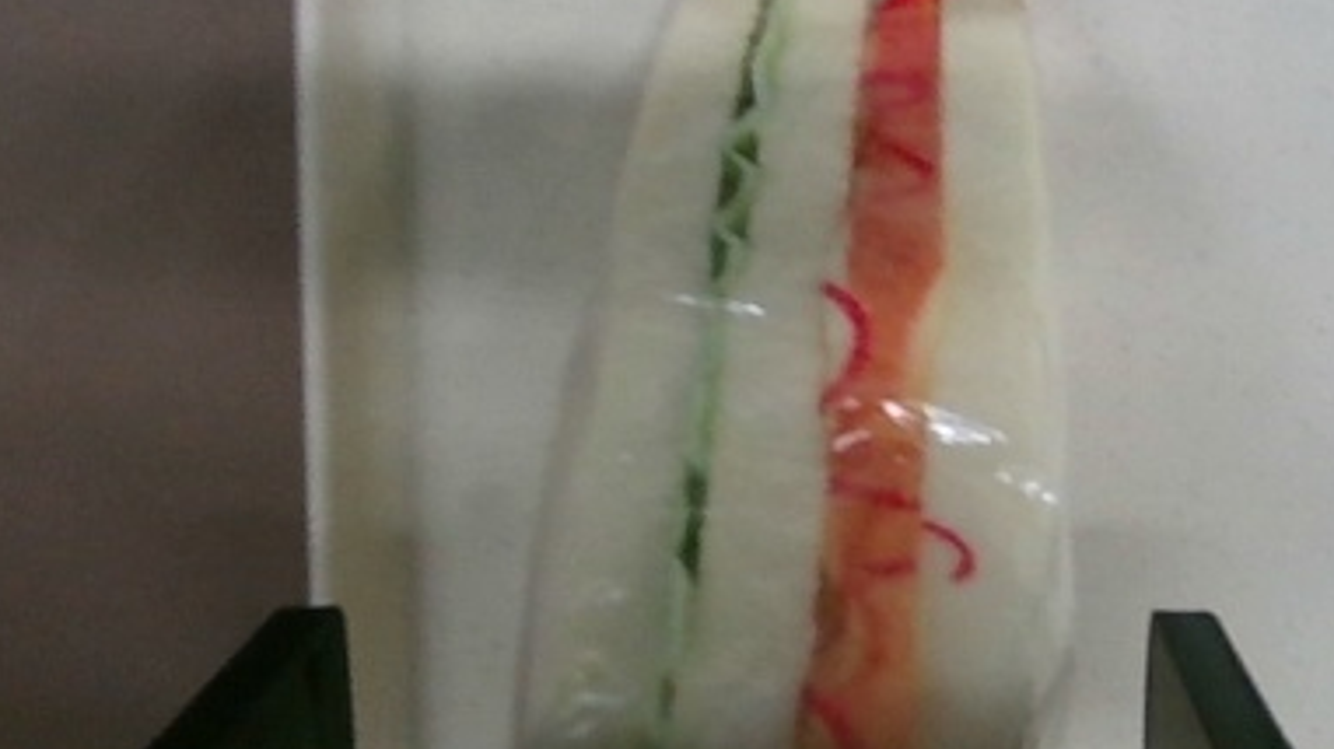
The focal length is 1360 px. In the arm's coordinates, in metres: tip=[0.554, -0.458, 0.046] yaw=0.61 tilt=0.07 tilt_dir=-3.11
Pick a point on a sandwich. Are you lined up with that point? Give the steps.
Sandwich: at (817, 495)
Going straight down, the gripper lands at: (759, 631)
Gap right in the picture ≈ 0.010 m
Gap up in the picture ≈ 0.026 m
Picture right, in the arm's axes = (cos(yaw), sin(yaw)) = (cos(0.61), sin(0.61)) = (0.820, 0.573)
Picture up, in the arm's axes = (-sin(yaw), cos(yaw)) = (-0.573, 0.820)
Move = gap right × picture right + gap up × picture up = 0.010 × (0.820, 0.573) + 0.026 × (-0.573, 0.820) = (-0.007, 0.027) m
Goal = tip + move = (0.554, -0.458) + (-0.007, 0.027) = (0.547, -0.431) m
Length of the move = √((-0.007)² + 0.027²) = 0.028 m
Lined up (within 0.02 m)? 0.028 ≥ 0.02, so no
